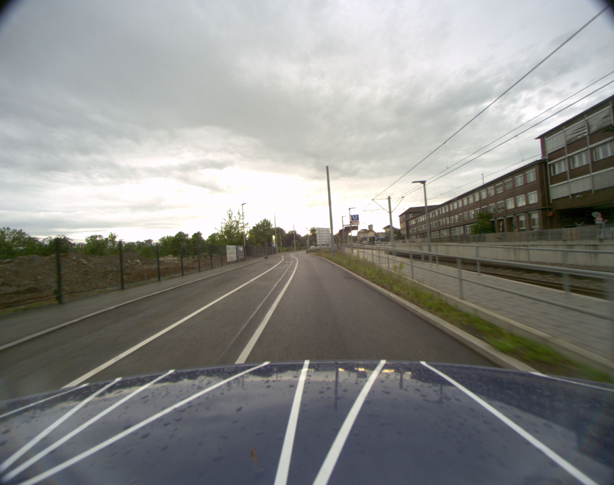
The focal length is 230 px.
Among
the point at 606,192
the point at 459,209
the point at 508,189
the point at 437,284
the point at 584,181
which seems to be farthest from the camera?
the point at 459,209

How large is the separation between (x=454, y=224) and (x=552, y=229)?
3060 centimetres

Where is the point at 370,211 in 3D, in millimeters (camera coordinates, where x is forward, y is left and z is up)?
(28002, -7769, 3845)

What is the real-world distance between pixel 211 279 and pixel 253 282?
3439 millimetres

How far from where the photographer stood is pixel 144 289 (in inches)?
398

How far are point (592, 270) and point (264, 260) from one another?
27.3m

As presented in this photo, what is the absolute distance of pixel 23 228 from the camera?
2699 inches

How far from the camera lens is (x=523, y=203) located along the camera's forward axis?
42205 mm

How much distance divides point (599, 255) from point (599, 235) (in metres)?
27.7

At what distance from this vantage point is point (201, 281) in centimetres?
1201

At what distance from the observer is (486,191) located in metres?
52.8

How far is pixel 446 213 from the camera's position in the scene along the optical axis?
72.6m

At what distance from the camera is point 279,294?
7.84 meters

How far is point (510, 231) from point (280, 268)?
5176cm

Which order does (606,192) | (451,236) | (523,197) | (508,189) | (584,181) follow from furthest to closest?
(451,236)
(508,189)
(523,197)
(584,181)
(606,192)

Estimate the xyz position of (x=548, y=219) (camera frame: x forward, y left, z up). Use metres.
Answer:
(37.82, -40.49, 3.79)

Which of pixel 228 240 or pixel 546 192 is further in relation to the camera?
pixel 228 240

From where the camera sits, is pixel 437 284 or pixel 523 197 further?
pixel 523 197

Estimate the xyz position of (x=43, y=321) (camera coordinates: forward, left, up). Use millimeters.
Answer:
(5672, 6681, -2017)

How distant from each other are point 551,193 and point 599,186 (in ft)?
21.9

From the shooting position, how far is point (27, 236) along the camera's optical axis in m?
71.3

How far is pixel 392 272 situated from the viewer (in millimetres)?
9238

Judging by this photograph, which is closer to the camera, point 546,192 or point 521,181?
point 546,192
